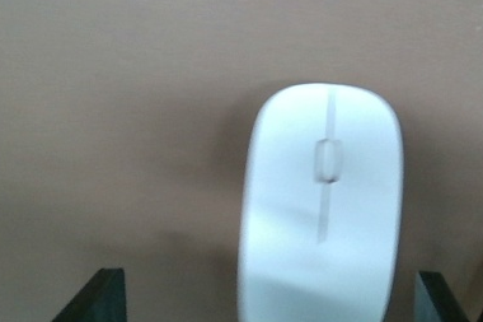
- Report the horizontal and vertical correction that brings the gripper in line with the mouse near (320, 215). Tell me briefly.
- The offset is 1.7 cm right and 1.6 cm up.
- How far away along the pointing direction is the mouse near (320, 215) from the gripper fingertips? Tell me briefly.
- Roughly 2.1 cm.
